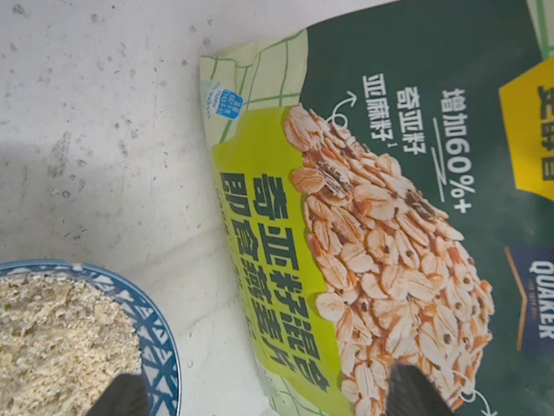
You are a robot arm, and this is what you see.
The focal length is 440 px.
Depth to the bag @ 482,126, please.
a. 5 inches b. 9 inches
a
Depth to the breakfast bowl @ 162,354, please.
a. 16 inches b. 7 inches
b
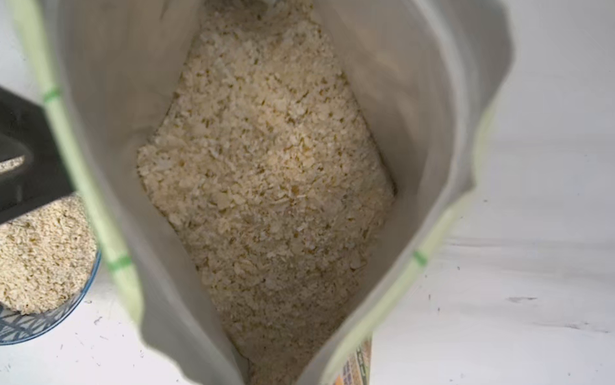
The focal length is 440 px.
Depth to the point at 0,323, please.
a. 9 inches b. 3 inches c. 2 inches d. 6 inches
a
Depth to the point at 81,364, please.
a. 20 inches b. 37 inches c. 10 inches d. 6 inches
c
